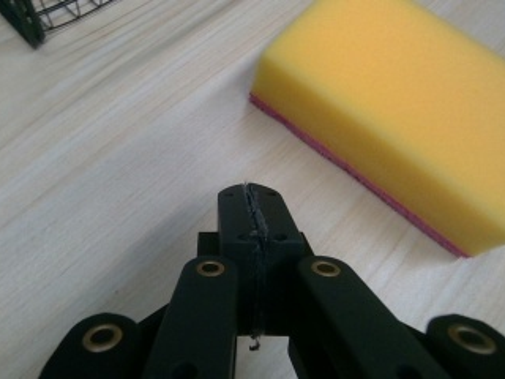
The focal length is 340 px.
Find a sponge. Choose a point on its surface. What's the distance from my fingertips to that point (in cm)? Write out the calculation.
Where the fingertips would meet: at (245, 212), depth: about 11.4 cm
Sponge: at (417, 109), depth: about 12.5 cm
Forward = object depth - fingertip depth = 12.5 - 11.4 = 1.1 cm
Right of the fingertips: about 6.4 cm
Down from the fingertips: about -3.7 cm
Total distance = sqrt(forward^2 + right^2 + down^2) = sqrt(1.1^2 + 6.4^2 + (-3.7)^2) = 7.5 cm
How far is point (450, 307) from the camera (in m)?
0.131
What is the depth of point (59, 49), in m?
0.154
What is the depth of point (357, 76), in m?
0.128
